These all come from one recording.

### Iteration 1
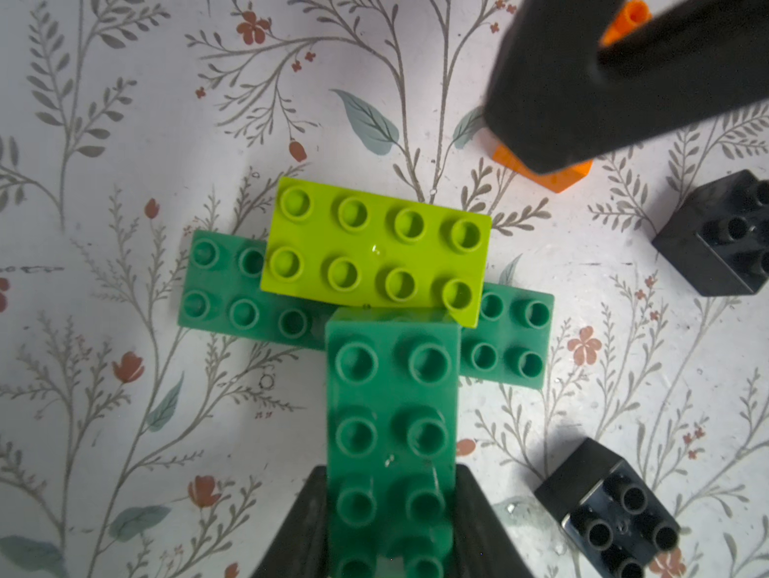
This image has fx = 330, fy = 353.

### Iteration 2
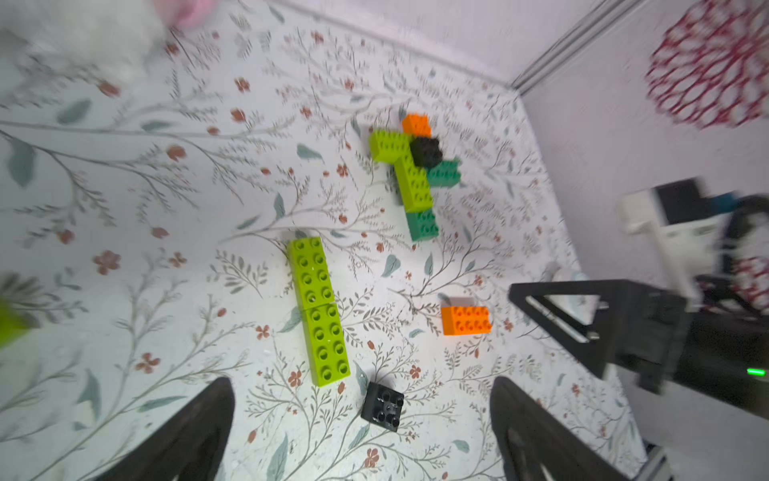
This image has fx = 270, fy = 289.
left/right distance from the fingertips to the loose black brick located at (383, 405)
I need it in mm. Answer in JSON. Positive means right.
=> {"right_mm": 17}
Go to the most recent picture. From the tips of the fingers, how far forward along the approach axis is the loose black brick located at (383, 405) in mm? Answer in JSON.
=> {"result_mm": 102}
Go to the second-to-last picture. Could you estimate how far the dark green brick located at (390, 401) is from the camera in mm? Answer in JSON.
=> {"result_mm": 75}
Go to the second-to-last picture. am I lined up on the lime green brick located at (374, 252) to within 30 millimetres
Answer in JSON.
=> {"result": false}
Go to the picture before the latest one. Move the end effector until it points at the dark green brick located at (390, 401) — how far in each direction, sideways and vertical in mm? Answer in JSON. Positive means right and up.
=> {"right_mm": -1, "up_mm": 34}
